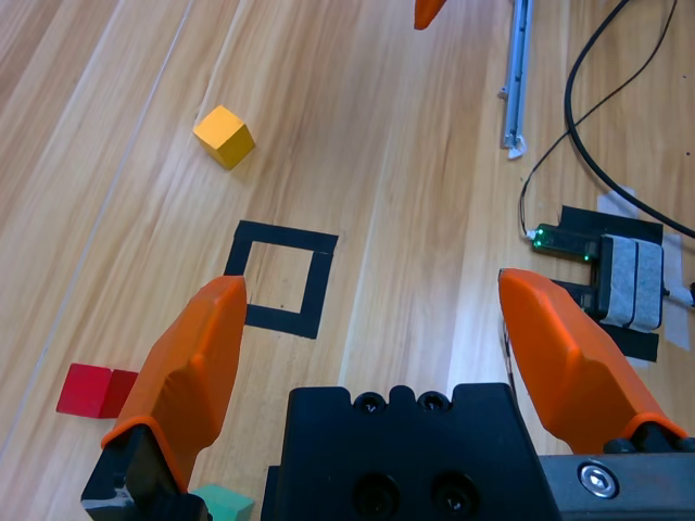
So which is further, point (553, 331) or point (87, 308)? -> Point (87, 308)
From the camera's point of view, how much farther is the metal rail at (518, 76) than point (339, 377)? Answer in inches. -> 2.8 inches
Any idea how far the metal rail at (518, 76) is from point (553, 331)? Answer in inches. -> 16.5 inches
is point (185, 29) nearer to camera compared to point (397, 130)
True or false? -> False
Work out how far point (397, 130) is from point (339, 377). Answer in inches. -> 10.1 inches
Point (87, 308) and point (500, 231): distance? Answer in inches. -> 15.9 inches
